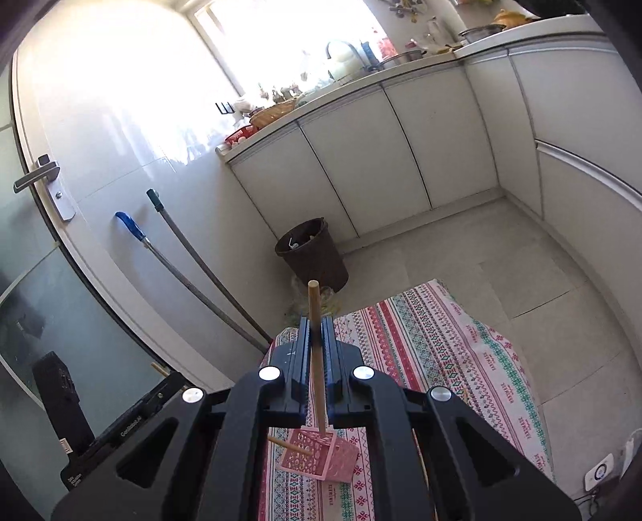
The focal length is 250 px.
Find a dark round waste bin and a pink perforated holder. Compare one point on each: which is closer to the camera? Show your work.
Dark round waste bin: at (315, 259), depth: about 103.6 cm
Pink perforated holder: at (333, 458), depth: about 25.3 cm
Comparison: 25.3 < 103.6
Closer to the camera: pink perforated holder
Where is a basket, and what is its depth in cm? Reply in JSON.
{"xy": [277, 111], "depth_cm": 102.6}
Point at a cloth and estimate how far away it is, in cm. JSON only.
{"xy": [417, 335], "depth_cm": 44.4}
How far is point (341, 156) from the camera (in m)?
1.026
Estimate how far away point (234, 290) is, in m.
0.909
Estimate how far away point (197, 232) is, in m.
0.821
